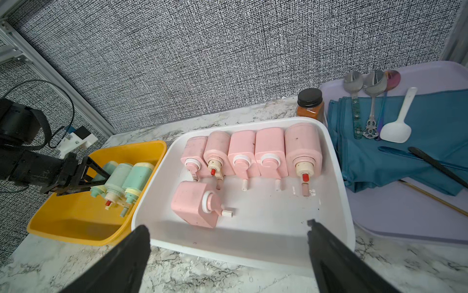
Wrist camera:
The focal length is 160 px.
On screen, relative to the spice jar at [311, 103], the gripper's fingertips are lower.
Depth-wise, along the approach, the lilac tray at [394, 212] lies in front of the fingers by 11.2 cm.
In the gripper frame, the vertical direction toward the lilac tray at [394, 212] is down.
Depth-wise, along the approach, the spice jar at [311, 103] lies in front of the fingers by 24.6 cm.
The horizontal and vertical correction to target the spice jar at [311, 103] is 15.4 cm to the right and 1.2 cm up.
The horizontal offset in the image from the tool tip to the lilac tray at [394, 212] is 24.3 cm to the right.
